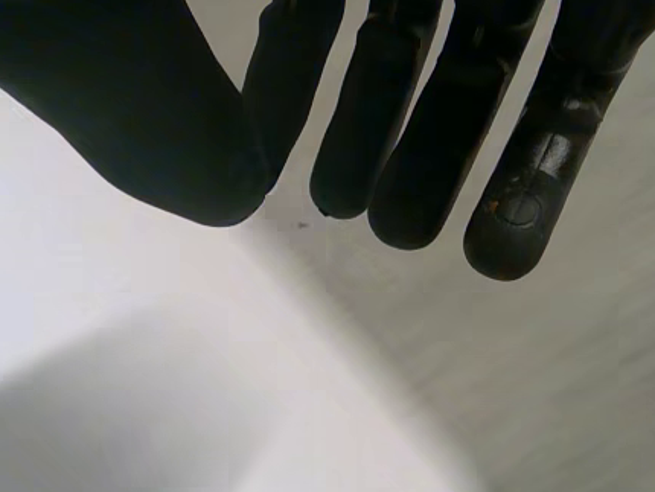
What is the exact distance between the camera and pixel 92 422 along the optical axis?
0.826 feet

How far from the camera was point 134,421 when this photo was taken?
0.272 m

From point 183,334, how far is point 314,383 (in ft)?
0.417

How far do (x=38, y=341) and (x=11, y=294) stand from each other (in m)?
0.027

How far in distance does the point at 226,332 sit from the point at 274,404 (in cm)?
5.6

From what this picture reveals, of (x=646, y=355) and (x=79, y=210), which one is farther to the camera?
(x=646, y=355)

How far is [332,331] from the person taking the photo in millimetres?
536

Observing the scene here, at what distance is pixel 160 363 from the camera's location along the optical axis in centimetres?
31.6

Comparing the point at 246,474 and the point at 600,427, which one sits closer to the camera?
the point at 246,474

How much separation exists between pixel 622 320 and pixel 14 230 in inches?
18.62

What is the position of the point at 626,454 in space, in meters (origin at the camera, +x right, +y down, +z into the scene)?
(0.271, 0.189, 0.538)

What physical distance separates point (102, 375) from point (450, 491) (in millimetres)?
347

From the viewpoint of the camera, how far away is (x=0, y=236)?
287 millimetres

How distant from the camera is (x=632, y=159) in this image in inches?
19.49

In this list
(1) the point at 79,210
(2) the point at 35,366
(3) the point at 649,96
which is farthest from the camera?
(3) the point at 649,96

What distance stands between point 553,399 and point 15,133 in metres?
0.483

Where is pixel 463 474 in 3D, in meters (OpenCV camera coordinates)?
(0.129, 0.216, 0.562)

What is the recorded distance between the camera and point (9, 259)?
28.1cm

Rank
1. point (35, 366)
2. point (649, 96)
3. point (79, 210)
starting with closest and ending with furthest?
point (35, 366) → point (79, 210) → point (649, 96)

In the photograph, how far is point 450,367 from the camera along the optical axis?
562 millimetres

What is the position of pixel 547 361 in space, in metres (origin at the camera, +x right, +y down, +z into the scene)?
(0.198, 0.105, 0.540)

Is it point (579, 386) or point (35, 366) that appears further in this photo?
point (579, 386)

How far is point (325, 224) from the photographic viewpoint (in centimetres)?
56.6
